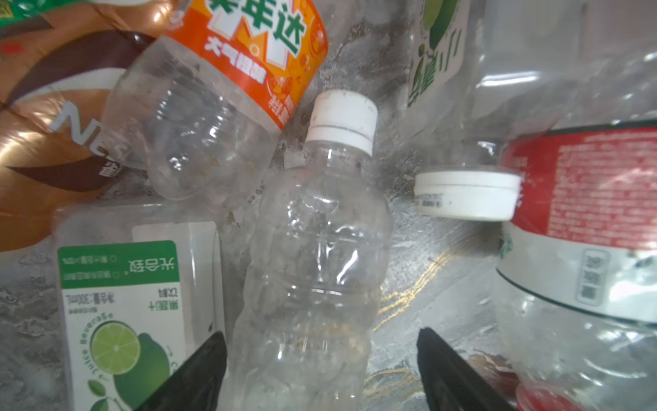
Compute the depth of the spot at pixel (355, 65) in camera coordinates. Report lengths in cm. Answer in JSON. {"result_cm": 13.7}
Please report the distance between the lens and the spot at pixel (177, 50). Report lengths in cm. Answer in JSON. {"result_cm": 7.9}
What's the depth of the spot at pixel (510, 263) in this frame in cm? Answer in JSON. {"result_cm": 11.3}
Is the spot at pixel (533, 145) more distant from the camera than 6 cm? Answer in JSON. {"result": true}
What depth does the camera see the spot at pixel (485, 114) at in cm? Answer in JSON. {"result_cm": 8.6}
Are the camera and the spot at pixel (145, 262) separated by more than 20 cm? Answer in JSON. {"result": false}
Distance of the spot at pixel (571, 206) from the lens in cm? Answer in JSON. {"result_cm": 8.8}
